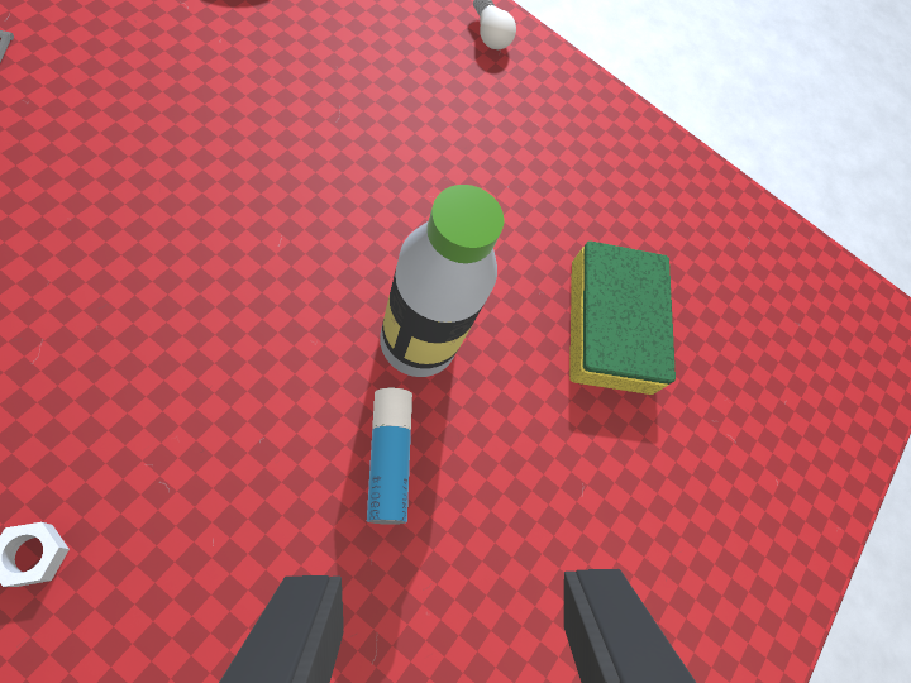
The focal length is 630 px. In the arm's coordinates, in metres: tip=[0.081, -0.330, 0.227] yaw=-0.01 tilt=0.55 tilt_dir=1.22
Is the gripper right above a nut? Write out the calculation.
Nut: at (46, 563)
Spot straight below the gripper: (362, 599)
Offset right in the image ≈ -0.145 m
Offset up in the image ≈ 0.019 m
Image right, in the arm's axes = (cos(yaw), sin(yaw)) = (cos(-0.01), sin(-0.01)) = (1.000, -0.010)
Image up, in the arm's axes = (-sin(yaw), cos(yaw)) = (0.010, 1.000)
Move = offset right * image right + offset up * image up = -0.145 * (1.000, -0.010) + 0.019 * (0.010, 1.000) = (-0.145, 0.020) m
Goal = tip + move = (0.081, -0.330) + (-0.145, 0.020) = (-0.064, -0.310) m
Distance to move = sqrt((-0.145)^2 + 0.020^2) = 0.146 m
Lined up (within 0.02 m)? 0.146 >= 0.02, so no
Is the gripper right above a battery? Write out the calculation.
Battery: at (390, 457)
Spot straight below the gripper: (362, 599)
Offset right in the image ≈ 0.010 m
Offset up in the image ≈ 0.068 m
Image right, in the arm's axes = (cos(yaw), sin(yaw)) = (cos(-0.01), sin(-0.01)) = (1.000, -0.010)
Image up, in the arm's axes = (-sin(yaw), cos(yaw)) = (0.010, 1.000)
Move = offset right * image right + offset up * image up = 0.010 * (1.000, -0.010) + 0.068 * (0.010, 1.000) = (0.011, 0.068) m
Goal = tip + move = (0.081, -0.330) + (0.011, 0.068) = (0.092, -0.262) m
Distance to move = sqrt(0.011^2 + 0.068^2) = 0.069 m
Lined up (within 0.02 m)? 0.069 >= 0.02, so no
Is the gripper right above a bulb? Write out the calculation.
Bulb: at (495, 24)
Spot straight below the gripper: (362, 599)
Offset right in the image ≈ 0.082 m
Offset up in the image ≈ 0.385 m
Image right, in the arm's axes = (cos(yaw), sin(yaw)) = (cos(-0.01), sin(-0.01)) = (1.000, -0.010)
Image up, in the arm's axes = (-sin(yaw), cos(yaw)) = (0.010, 1.000)
Move = offset right * image right + offset up * image up = 0.082 * (1.000, -0.010) + 0.385 * (0.010, 1.000) = (0.086, 0.384) m
Goal = tip + move = (0.081, -0.330) + (0.086, 0.384) = (0.167, 0.054) m
Distance to move = sqrt(0.086^2 + 0.384^2) = 0.394 m
Lined up (within 0.02 m)? 0.394 >= 0.02, so no
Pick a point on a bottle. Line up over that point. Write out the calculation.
Bottle: at (442, 281)
Spot straight below the gripper: (362, 599)
Offset right in the image ≈ 0.023 m
Offset up in the image ≈ 0.127 m
Image right, in the arm's axes = (cos(yaw), sin(yaw)) = (cos(-0.01), sin(-0.01)) = (1.000, -0.010)
Image up, in the arm's axes = (-sin(yaw), cos(yaw)) = (0.010, 1.000)
Move = offset right * image right + offset up * image up = 0.023 * (1.000, -0.010) + 0.127 * (0.010, 1.000) = (0.024, 0.127) m
Goal = tip + move = (0.081, -0.330) + (0.024, 0.127) = (0.105, -0.203) m
Distance to move = sqrt(0.024^2 + 0.127^2) = 0.129 m
Lined up before moving (within 0.02 m)? 0.129 >= 0.02, so no
